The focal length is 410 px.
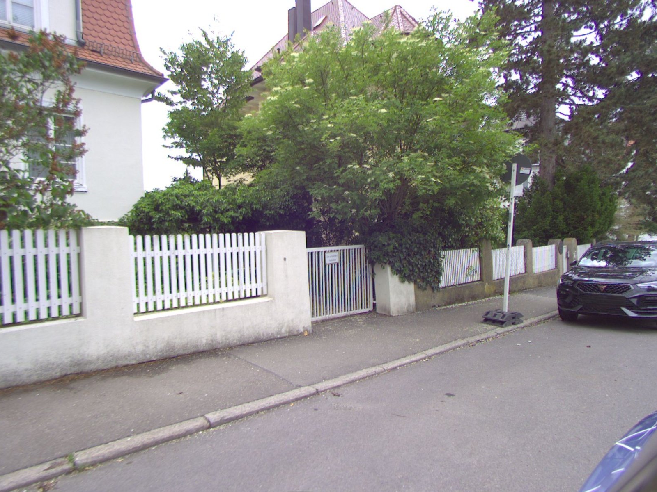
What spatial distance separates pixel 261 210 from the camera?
357 inches

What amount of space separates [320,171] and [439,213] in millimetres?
3077

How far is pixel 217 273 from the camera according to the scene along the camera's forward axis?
5.72 m

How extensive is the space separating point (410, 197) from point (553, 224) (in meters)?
11.7

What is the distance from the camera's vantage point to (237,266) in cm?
596

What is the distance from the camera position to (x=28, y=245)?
13.1 feet

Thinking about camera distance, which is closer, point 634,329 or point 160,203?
point 634,329

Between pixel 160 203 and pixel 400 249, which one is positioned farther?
pixel 160 203

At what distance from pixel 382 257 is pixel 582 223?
42.1 ft

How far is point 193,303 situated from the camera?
6.17 metres

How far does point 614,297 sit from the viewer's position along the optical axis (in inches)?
308

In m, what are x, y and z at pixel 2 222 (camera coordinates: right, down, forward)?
(-3.46, -0.24, 4.10)

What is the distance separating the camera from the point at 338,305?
843 centimetres

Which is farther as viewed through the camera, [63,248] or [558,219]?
[558,219]

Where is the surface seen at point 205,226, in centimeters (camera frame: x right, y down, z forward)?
(-280, -43, 911)

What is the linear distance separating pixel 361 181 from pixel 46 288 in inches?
207

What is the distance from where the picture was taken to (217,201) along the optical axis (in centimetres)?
815

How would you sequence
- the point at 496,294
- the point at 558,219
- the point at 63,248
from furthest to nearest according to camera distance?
the point at 558,219
the point at 496,294
the point at 63,248

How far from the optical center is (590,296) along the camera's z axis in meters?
8.02

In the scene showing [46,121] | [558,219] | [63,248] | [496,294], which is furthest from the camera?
[558,219]

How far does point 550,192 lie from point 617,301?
11.3 m

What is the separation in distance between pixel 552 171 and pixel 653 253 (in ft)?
32.9

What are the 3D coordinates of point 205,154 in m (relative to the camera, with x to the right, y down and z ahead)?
(-3.75, -2.69, 12.17)
